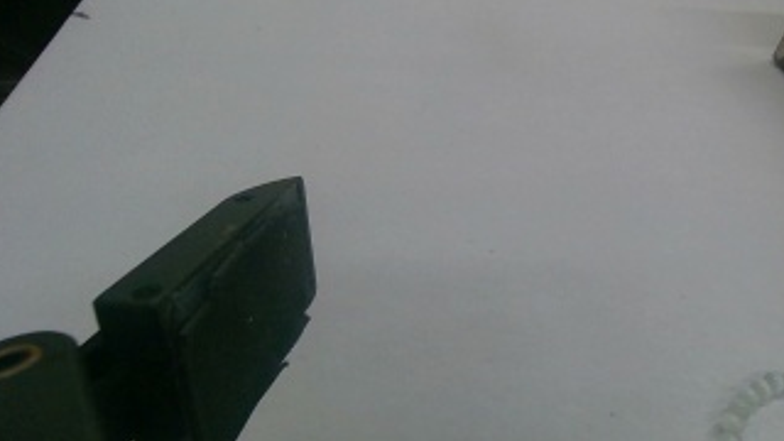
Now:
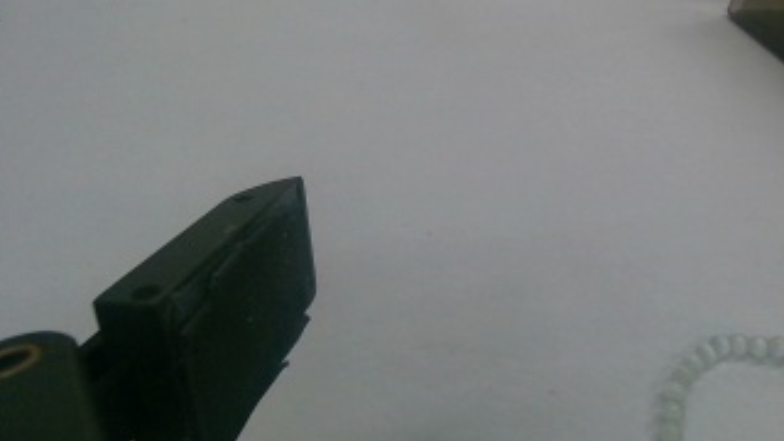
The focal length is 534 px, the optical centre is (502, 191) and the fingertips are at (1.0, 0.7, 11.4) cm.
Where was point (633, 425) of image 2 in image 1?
out of view
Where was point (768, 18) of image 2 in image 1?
out of view
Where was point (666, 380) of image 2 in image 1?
[723, 412]
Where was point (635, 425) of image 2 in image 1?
out of view
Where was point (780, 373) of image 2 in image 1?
out of view
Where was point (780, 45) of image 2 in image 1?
out of view
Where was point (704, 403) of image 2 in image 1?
[759, 438]
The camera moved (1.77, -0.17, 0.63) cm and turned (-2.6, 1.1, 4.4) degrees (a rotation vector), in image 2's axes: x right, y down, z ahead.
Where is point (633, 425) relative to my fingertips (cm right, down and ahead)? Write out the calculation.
Match in image 1: out of view, so can't triangulate
Estimated depth: about 13.5 cm
Right of the camera = (x - centre x) * depth / focal length = (633 - 502) * 13.5 / 534 = 3.3 cm
Down from the camera = (y - centre y) * depth / focal length = (425 - 191) * 13.5 / 534 = 5.9 cm
From the fingertips = (right, down, depth) - fingertips = (3.3, 5.9, 13.5) - (1.0, 0.7, 11.4) = (2.3, 5.2, 2.1) cm
Between the fingers? no
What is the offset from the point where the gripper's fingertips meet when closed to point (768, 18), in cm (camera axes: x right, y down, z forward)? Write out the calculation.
Match in image 1: out of view, so can't triangulate
Estimated depth: about 29.7 cm
Right of the camera = (x - centre x) * depth / focal length = (768 - 502) * 29.7 / 534 = 14.8 cm
Down from the camera = (y - centre y) * depth / focal length = (18 - 191) * 29.7 / 534 = -9.6 cm
From the fingertips = (right, down, depth) - fingertips = (14.8, -9.6, 29.7) - (1.0, 0.7, 11.4) = (13.8, -10.3, 18.3) cm
Between the fingers? no
